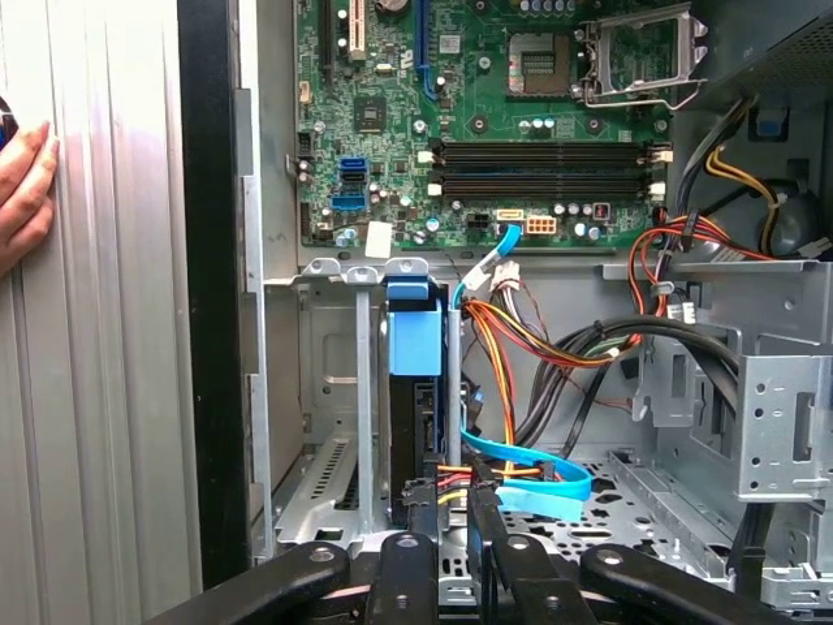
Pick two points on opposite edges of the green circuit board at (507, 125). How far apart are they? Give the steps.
True size ≈ 24.4 cm
Edge pixels: (300, 125), (668, 125)
Size in pixels = 668 - 300 = 368 px
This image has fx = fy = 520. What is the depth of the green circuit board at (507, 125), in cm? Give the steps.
Distance = focal length · true size / size in pixels = 520 · 24.4 / 368 = 34.5 cm
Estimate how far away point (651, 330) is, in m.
0.290
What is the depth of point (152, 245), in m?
0.369
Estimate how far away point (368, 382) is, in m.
0.217
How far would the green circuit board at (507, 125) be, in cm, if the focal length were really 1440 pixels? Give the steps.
Distance = focal length · true size / size in pixels = 1440 · 24.4 / 368 = 95.5 cm
